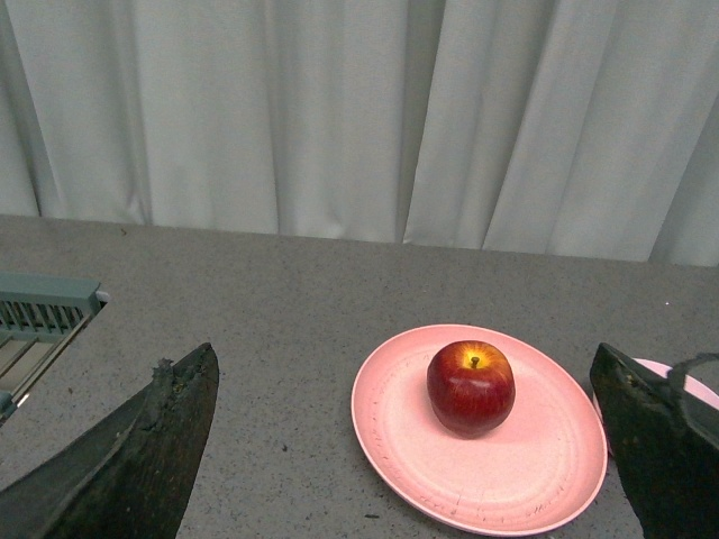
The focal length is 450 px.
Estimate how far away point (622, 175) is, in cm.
63.8
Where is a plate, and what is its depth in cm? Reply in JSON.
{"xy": [515, 482], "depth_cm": 37.4}
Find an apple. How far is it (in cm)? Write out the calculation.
Pixel: (470, 378)
Opposite edges: (471, 340), (471, 437)
Size in the image = 437 - 340 = 97 px
Actual size ≈ 8.5 cm
Distance = focal length * actual size / size in the image = 450 * 8.5 / 97 = 39.4 cm
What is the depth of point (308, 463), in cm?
38.6
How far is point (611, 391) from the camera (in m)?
0.091
